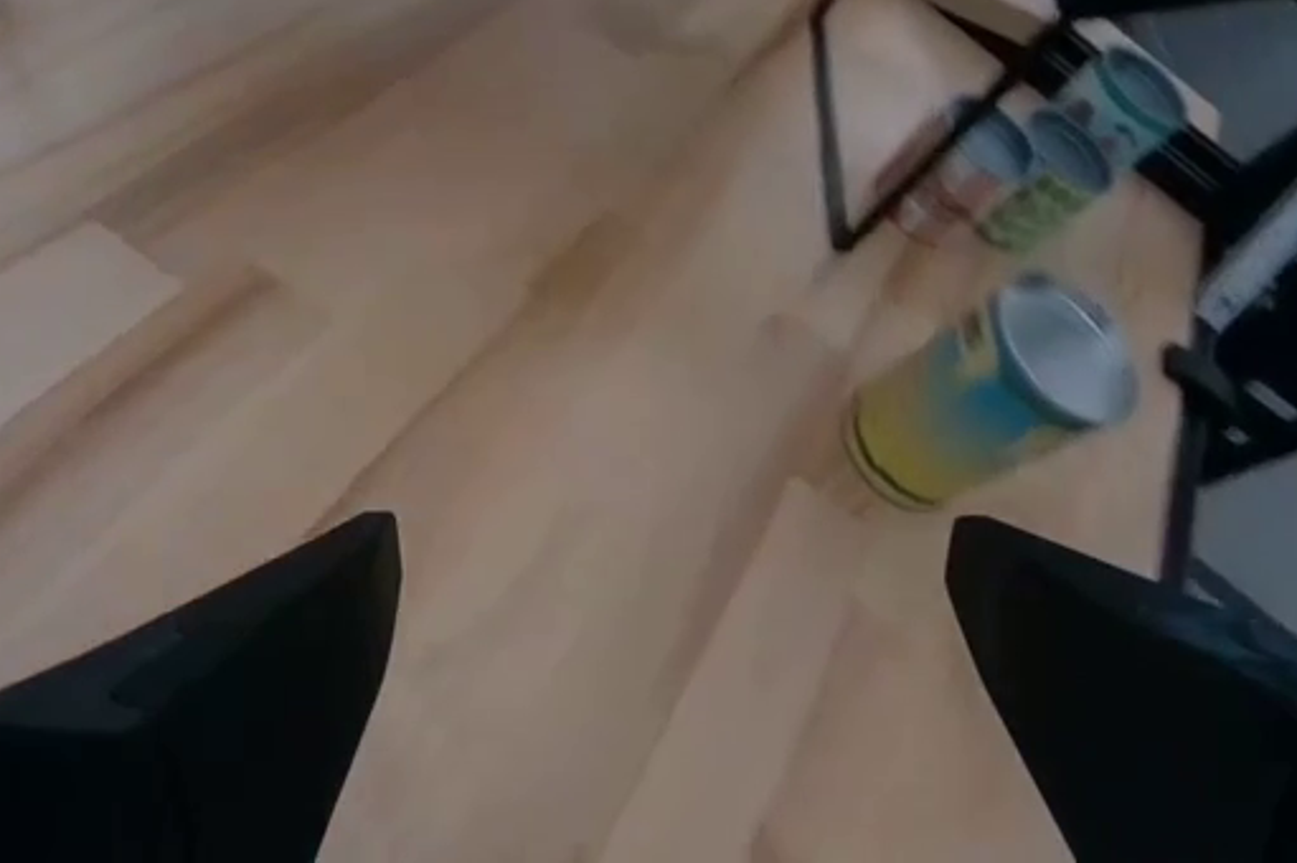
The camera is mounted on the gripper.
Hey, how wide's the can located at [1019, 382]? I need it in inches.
2.3
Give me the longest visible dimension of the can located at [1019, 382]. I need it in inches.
4.7
